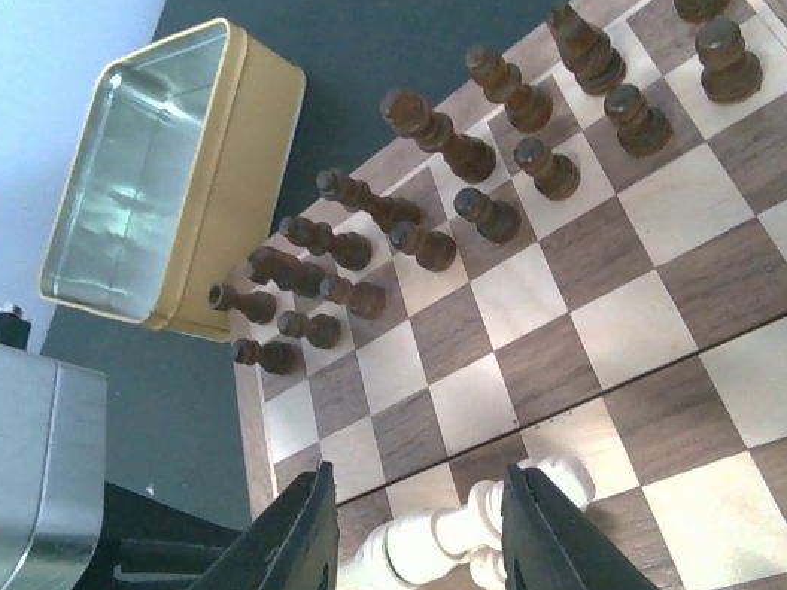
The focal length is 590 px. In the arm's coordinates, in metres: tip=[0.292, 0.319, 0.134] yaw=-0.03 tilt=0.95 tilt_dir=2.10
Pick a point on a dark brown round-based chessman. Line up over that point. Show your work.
Dark brown round-based chessman: pixel (731, 78)
Spot straight below the gripper: (622, 493)
Offset right in the image ≈ 0.049 m
Offset up in the image ≈ 0.116 m
Image right, in the arm's axes = (cos(yaw), sin(yaw)) = (cos(-0.03), sin(-0.03)) = (1.000, -0.030)
Image up, in the arm's axes = (-sin(yaw), cos(yaw)) = (0.030, 1.000)
Move = offset right × image right + offset up × image up = 0.049 × (1.000, -0.030) + 0.116 × (0.030, 1.000) = (0.052, 0.115) m
New position = tip + move = (0.292, 0.319) + (0.052, 0.115) = (0.344, 0.434) m
Length of the move = √(0.052² + 0.115²) = 0.126 m
Already lined up (within 0.02 m)? 0.126 ≥ 0.02, so no
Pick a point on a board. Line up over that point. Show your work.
Board: pixel (635, 332)
Spot straight below the gripper: (622, 493)
Offset right in the image ≈ 0.010 m
Offset up in the image ≈ 0.047 m
Image right, in the arm's axes = (cos(yaw), sin(yaw)) = (cos(-0.03), sin(-0.03)) = (1.000, -0.030)
Image up, in the arm's axes = (-sin(yaw), cos(yaw)) = (0.030, 1.000)
Move = offset right × image right + offset up × image up = 0.010 × (1.000, -0.030) + 0.047 × (0.030, 1.000) = (0.011, 0.047) m
New position = tip + move = (0.292, 0.319) + (0.011, 0.047) = (0.303, 0.366) m
Length of the move = √(0.011² + 0.047²) = 0.048 m
Already lined up (within 0.02 m)? 0.048 ≥ 0.02, so no
